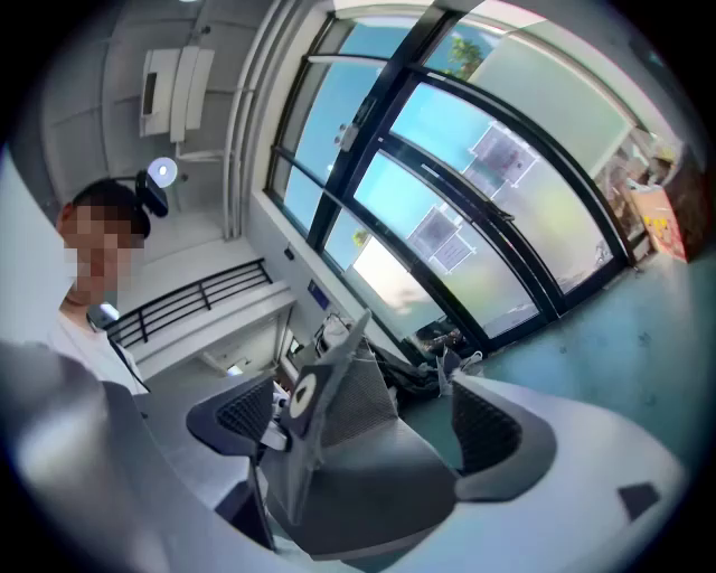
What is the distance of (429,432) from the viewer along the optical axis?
1.211 meters

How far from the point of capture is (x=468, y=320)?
159.1cm

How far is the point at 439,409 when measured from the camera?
1.398m

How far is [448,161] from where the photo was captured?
1.126 meters

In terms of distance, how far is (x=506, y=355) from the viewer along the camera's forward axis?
1.194 m

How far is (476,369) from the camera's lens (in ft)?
4.568

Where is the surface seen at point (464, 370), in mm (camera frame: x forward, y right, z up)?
(1516, 1126, -877)

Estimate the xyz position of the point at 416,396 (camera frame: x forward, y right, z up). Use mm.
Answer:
(1838, 722, -1355)

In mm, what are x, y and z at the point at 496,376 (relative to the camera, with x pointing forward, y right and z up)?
(1113, 1180, -758)

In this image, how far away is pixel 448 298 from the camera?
165.1cm

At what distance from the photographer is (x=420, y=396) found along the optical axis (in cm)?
178.1

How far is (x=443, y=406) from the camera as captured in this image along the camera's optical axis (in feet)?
4.527
